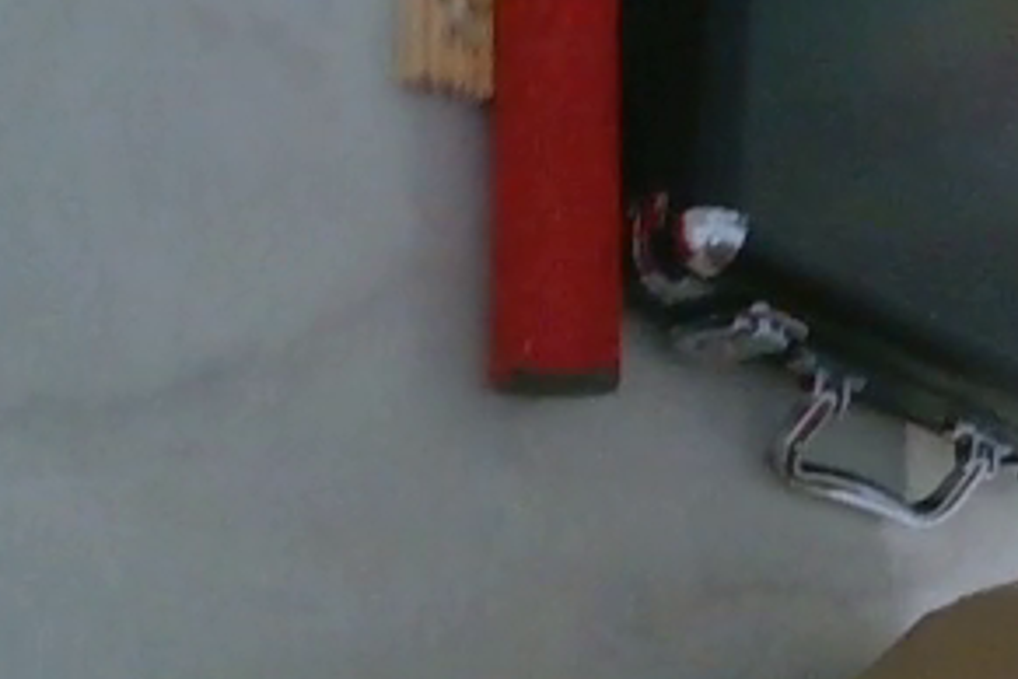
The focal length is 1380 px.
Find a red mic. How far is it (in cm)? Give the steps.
Location: (554, 75)
Opposite edges: (491, 49), (620, 49)
Apparent size = 620 - 491 = 129 px
Actual size: about 4.0 cm
Distance from the camera = focal length * actual size / apparent size = 1380 * 4.0 / 129 = 42.8 cm
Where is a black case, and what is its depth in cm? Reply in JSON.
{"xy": [918, 110], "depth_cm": 48.9}
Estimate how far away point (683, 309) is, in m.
0.441
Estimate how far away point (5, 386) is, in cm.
32.2
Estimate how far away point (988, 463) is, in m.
0.534
